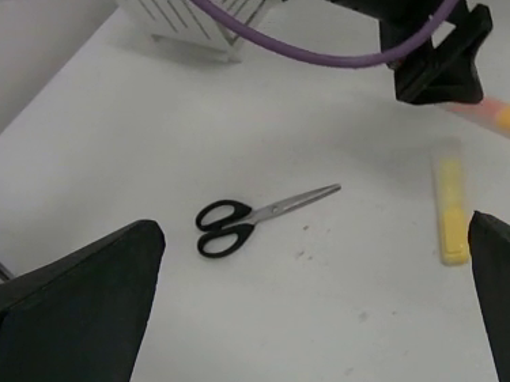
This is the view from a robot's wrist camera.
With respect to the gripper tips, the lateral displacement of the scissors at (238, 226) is 3.5 inches to the left.
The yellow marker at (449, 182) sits 14.1 inches from the gripper's fingertips.
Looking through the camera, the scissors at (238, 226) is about 21.5 inches away.
